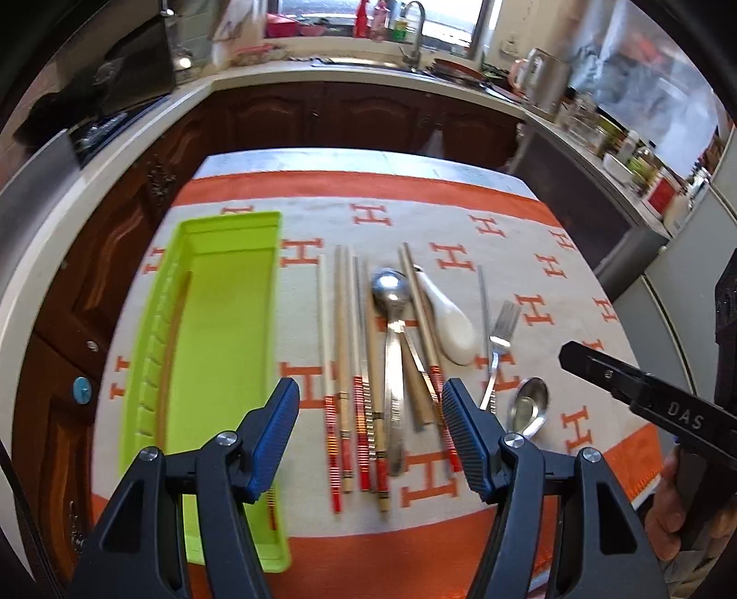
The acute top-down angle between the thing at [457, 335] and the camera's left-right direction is 63°.
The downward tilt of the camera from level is 53°.
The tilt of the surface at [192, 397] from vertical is 89°.
